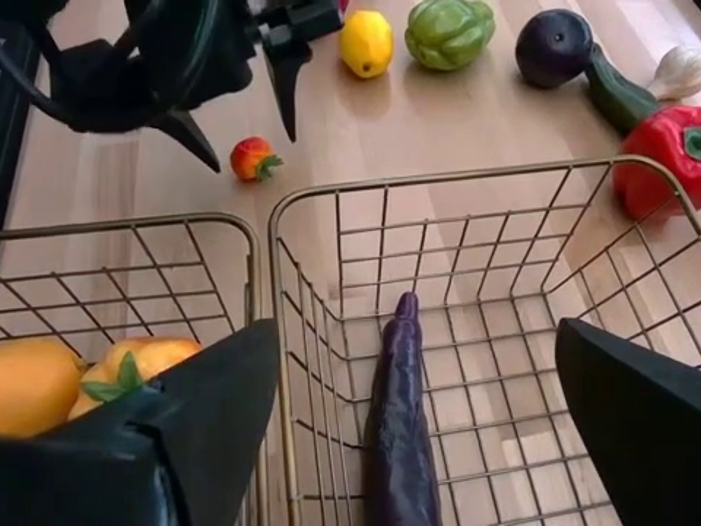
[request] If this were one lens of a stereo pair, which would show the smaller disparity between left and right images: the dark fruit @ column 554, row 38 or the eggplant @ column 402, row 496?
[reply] the dark fruit
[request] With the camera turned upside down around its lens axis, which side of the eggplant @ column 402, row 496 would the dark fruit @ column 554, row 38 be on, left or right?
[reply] left
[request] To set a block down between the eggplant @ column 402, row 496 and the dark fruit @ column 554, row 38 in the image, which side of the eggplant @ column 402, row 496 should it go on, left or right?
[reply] right
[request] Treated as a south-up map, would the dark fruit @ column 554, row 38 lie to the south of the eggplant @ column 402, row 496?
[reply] yes
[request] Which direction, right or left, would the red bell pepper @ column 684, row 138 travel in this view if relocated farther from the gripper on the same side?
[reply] right
